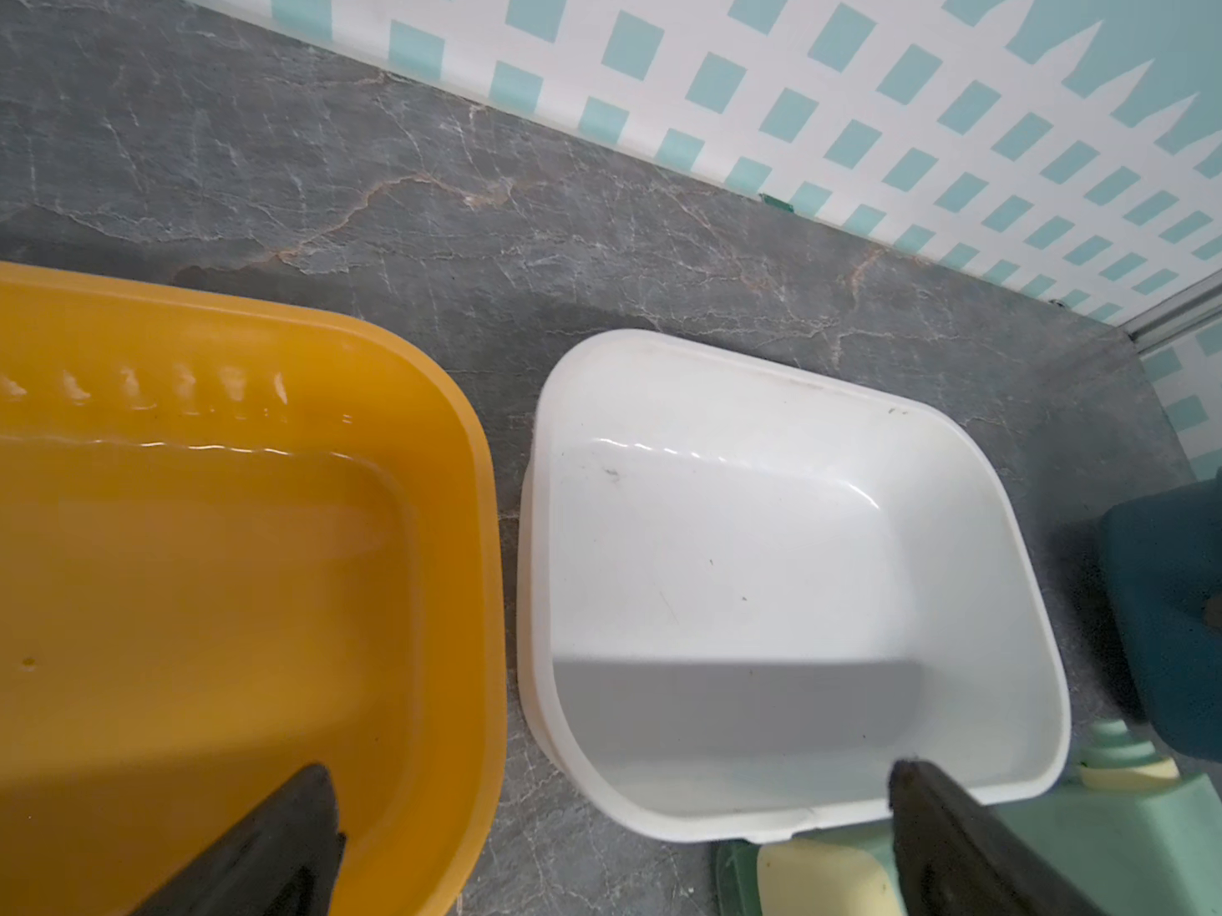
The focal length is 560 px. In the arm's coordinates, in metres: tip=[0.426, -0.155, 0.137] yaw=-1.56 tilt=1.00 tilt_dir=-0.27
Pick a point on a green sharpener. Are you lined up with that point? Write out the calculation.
Green sharpener: at (822, 908)
Spot straight below the gripper: (509, 796)
Gap right in the picture: about 0.097 m
Gap up in the picture: about -0.028 m
Picture right, in the arm's axes = (cos(yaw), sin(yaw)) = (cos(-1.56), sin(-1.56)) = (0.011, -1.000)
Picture up, in the arm's axes = (-sin(yaw), cos(yaw)) = (1.000, 0.011)
Move = gap right * picture right + gap up * picture up = 0.097 * (0.011, -1.000) + (-0.028) * (1.000, 0.011) = (-0.027, -0.097) m
Target = tip + move = (0.426, -0.155) + (-0.027, -0.097) = (0.399, -0.252) m
Distance to move = sqrt((-0.027)^2 + (-0.097)^2) = 0.101 m
Lined up (within 0.02 m)? 0.101 >= 0.02, so no
